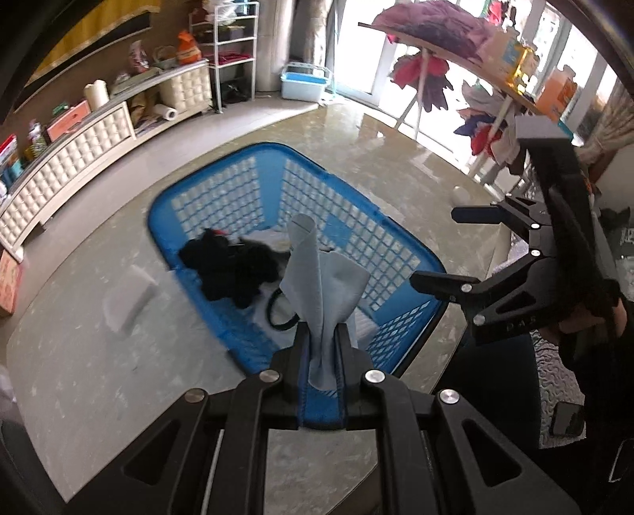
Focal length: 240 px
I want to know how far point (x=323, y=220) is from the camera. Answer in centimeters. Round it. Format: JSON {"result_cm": 28}
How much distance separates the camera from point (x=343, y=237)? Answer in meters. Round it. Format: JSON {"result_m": 0.27}
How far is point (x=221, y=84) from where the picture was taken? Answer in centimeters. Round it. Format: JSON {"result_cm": 127}
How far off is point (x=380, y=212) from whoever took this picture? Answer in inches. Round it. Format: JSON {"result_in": 9}
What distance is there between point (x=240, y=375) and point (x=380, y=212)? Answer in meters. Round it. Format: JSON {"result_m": 0.23}
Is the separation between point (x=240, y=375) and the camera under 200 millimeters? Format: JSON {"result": false}
